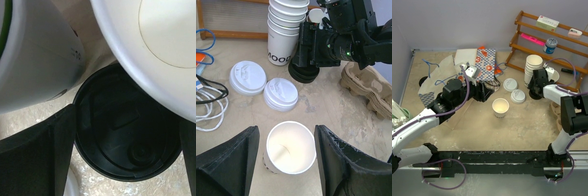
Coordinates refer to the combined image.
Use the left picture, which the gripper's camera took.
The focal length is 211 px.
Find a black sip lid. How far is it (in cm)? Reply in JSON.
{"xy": [129, 149], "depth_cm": 14.4}
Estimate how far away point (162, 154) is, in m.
0.14
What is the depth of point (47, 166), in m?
0.09
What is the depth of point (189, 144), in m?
0.12
